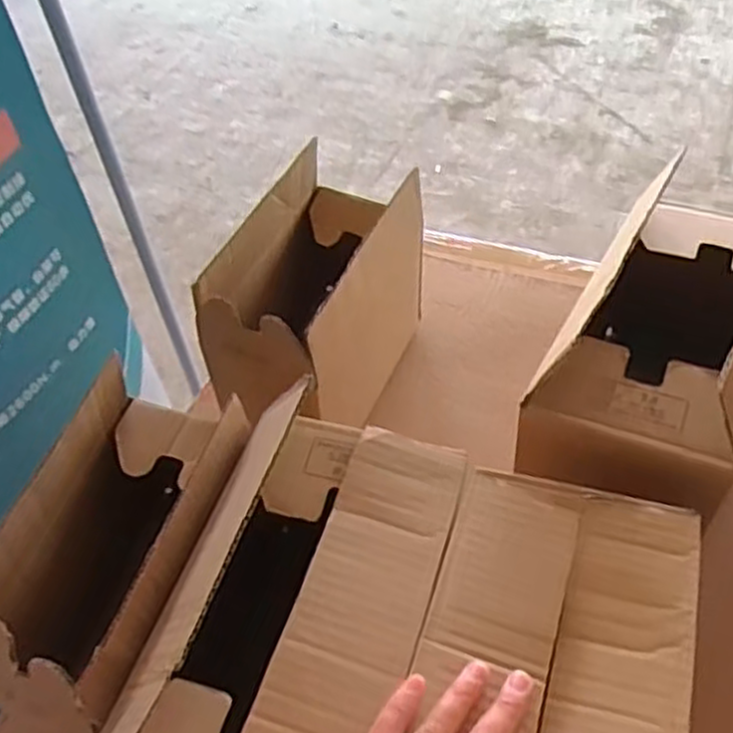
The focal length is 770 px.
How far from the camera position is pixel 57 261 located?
84.1 centimetres

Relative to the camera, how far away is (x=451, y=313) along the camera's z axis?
2.473 ft

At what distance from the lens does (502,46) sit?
2671 mm

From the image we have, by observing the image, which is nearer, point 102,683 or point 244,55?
point 102,683

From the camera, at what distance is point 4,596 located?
0.44m

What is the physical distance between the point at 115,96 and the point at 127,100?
0.06 m

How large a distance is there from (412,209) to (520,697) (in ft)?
1.23

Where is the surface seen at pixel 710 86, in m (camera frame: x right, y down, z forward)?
(1.095, -0.892, 2.449)

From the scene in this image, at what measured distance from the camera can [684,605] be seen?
0.40 m

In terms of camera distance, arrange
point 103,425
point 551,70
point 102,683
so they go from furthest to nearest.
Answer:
point 551,70 > point 103,425 > point 102,683

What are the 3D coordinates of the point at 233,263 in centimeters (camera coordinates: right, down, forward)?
(-9.8, -7.6, 56.8)

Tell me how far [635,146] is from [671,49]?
0.59 metres

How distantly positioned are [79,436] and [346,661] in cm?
21.4

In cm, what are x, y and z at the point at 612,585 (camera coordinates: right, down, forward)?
(13.1, 11.7, 41.0)

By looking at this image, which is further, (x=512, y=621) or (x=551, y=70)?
(x=551, y=70)

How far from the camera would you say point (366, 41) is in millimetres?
2707

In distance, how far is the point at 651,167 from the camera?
2.21 metres

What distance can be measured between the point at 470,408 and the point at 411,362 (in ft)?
0.23

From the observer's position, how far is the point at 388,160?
2.28m

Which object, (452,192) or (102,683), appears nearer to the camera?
(102,683)

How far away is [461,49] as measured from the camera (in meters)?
2.66

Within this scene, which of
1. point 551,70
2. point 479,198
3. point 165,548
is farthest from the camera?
point 551,70

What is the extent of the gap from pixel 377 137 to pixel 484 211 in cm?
48.7
